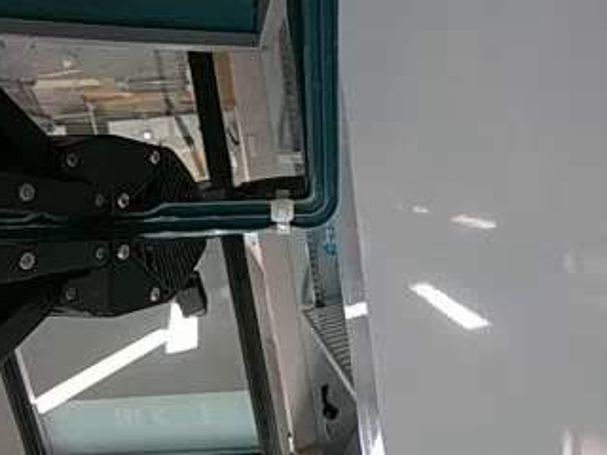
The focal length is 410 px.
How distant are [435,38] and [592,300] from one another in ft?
0.688

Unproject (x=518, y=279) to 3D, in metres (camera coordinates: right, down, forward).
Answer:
(0.140, 0.034, 0.258)

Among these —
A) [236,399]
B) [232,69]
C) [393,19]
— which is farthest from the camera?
[236,399]

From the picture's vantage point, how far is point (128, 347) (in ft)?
2.843

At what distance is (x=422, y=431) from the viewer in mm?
263

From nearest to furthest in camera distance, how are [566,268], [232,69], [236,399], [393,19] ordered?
1. [393,19]
2. [566,268]
3. [232,69]
4. [236,399]

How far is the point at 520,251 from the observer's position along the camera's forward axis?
0.254 m

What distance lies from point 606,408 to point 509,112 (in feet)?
0.788

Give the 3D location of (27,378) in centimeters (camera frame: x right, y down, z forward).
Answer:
(-57.6, 31.7, 90.2)

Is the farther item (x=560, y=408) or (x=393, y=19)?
(x=560, y=408)

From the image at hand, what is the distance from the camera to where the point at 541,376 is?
27.6 cm

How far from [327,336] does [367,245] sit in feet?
1.499

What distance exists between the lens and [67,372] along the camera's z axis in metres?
0.892

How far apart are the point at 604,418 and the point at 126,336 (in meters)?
0.819

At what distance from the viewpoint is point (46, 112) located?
2.480ft

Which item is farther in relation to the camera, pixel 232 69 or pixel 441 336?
pixel 232 69

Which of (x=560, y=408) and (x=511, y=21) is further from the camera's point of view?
(x=560, y=408)

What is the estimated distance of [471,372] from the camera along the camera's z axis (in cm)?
26.3

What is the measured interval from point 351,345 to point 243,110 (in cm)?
54.4

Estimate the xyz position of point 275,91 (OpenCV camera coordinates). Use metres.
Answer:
(-0.046, -0.234, 0.711)

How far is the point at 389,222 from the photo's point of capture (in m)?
0.233

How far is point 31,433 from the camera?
3.020 feet

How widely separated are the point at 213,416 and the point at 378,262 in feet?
2.581
